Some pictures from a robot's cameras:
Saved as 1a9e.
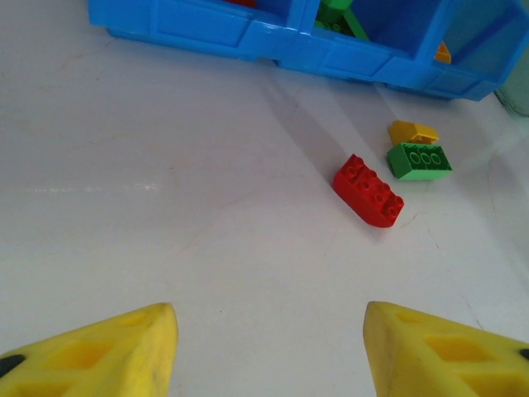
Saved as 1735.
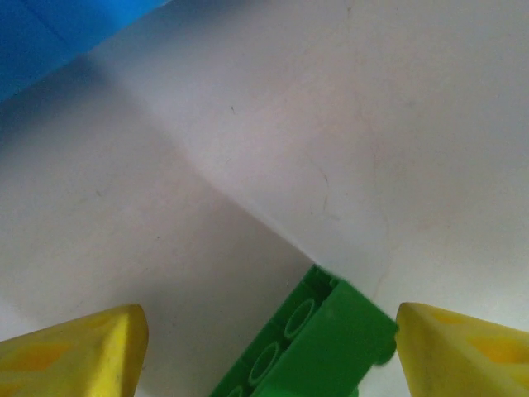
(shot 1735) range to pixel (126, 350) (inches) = 3
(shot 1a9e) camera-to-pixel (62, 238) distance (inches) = 7
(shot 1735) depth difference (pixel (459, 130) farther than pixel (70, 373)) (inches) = 2
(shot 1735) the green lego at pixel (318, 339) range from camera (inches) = 3
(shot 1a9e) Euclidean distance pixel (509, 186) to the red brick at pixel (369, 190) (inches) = 10
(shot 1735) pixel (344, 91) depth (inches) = 4
